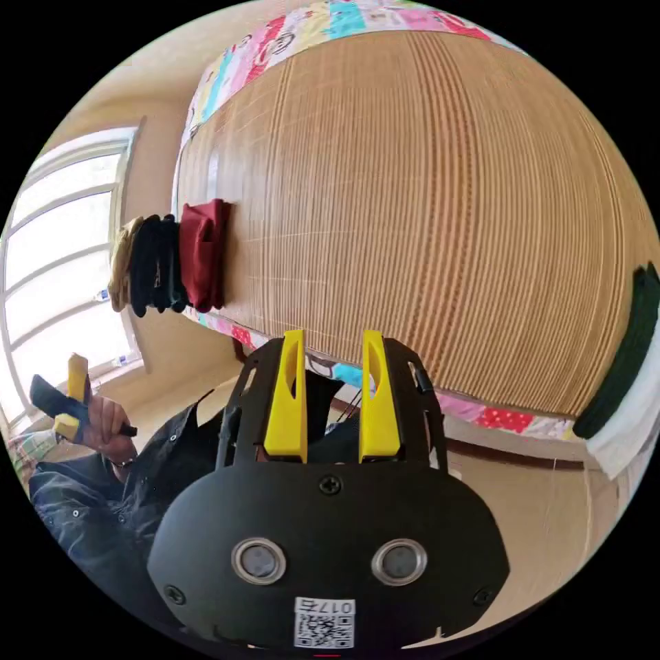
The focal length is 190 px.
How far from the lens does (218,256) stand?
0.289m

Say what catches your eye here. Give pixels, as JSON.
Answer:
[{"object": "white garment", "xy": [629, 423]}]
